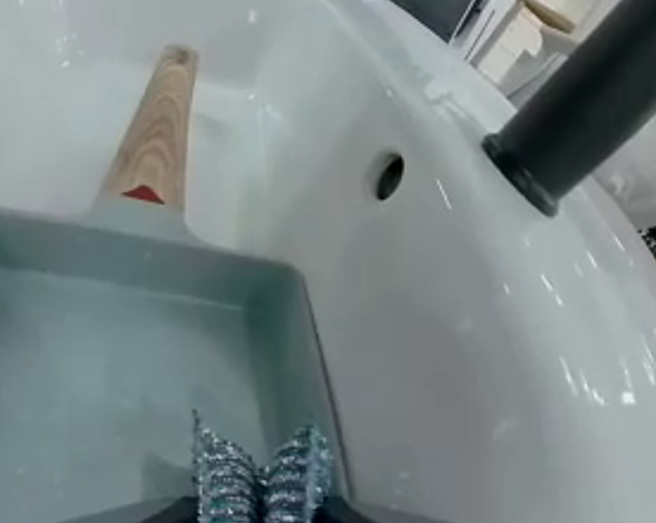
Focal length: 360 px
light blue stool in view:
no
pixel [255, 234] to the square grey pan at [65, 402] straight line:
141mm
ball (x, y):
not in this picture
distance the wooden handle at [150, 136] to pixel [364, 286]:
128mm
